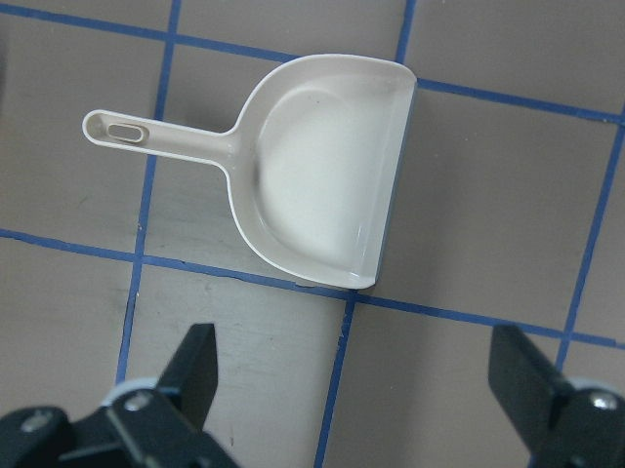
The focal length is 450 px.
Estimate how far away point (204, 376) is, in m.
0.126
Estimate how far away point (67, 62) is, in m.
0.488
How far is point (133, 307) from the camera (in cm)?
50.5
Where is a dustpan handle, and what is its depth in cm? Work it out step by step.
Position in the image: (109, 129)
Edges: (156, 154), (163, 122)
Span in pixels = sqrt((163 - 156)^2 + (154 - 122)^2) = 33 px
Actual span ≈ 3.3 cm
Depth = focal length * actual span / span in pixels = 450 * 3.3 / 33 = 45.0 cm
